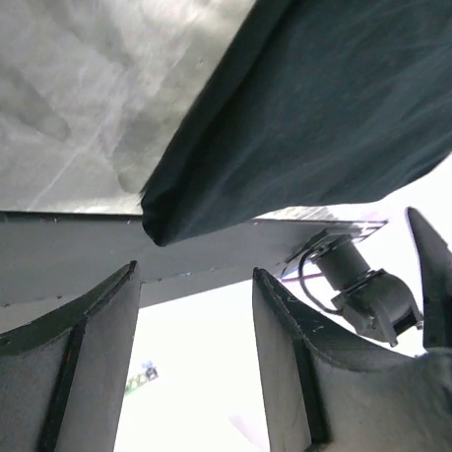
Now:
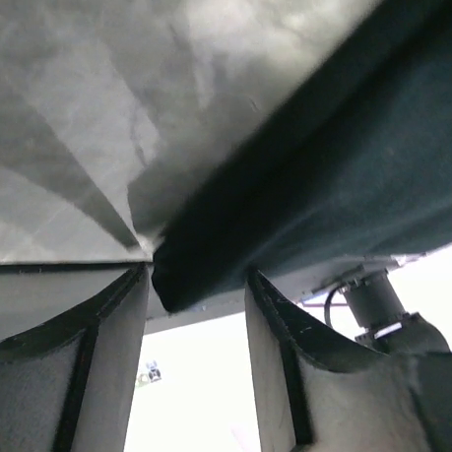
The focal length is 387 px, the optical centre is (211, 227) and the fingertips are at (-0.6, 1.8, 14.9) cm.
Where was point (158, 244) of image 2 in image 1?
[143, 195]
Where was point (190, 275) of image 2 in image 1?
[172, 215]
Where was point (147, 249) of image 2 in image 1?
[135, 202]
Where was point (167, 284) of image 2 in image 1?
[156, 225]
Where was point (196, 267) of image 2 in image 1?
[176, 207]
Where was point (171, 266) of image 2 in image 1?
[158, 210]
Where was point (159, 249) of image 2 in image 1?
[145, 200]
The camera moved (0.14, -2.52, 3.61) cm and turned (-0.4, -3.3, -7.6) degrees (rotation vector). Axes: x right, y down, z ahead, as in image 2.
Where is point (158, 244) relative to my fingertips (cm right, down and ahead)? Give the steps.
In image 1: (143, 195)
Lens distortion: small
Corrected for the turn = (143, 195) rotated by (0.4, 3.3, 7.6) degrees = (171, 185)
Parallax in y = 185 − 244 = -59 px
Pixels from centre = 185 − 227 = -42 px
Depth = (focal length × move down − pixels from centre × move ahead) ÷ parallax = (387 × (-2.52) − (-42) × 3.61) ÷ (-59) = (-975.24 − (-151.62)) ÷ (-59) = -823.62 ÷ (-59) = 14.0 cm
Right of the camera = (x − centre x) × depth ÷ focal length = (158 − 211) × 14.0 ÷ 387 = -1.9 cm
Down from the camera = (y − centre y) × depth ÷ focal length = (244 − 227) × 14.0 ÷ 387 = 0.6 cm
Offset = (right, down, depth) − fingertips = (-1.9, 0.6, 14.0) − (-0.6, 1.8, 14.9) = (-1.3, -1.2, -0.9) cm
If I closed now, would that point be between the fingertips? maybe
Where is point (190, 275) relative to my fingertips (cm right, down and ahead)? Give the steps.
In image 1: (172, 215)
Lens distortion: small
Corrected for the turn = (172, 215) rotated by (0.4, 3.3, 7.6) degrees = (196, 209)
Parallax in y = 209 − 275 = -66 px
Pixels from centre = 209 − 227 = -18 px
Depth = (focal length × move down − pixels from centre × move ahead) ÷ parallax = (387 × (-2.52) − (-18) × 3.61) ÷ (-66) = (-975.24 − (-64.98)) ÷ (-66) = -910.26 ÷ (-66) = 13.8 cm
Right of the camera = (x − centre x) × depth ÷ focal length = (190 − 211) × 13.8 ÷ 387 = -0.7 cm
Down from the camera = (y − centre y) × depth ÷ focal length = (275 − 227) × 13.8 ÷ 387 = 1.7 cm
Offset = (right, down, depth) − fingertips = (-0.7, 1.7, 13.8) − (-0.6, 1.8, 14.9) = (-0.1, -0.1, -1.1) cm
If I closed now, would that point be between the fingertips? yes
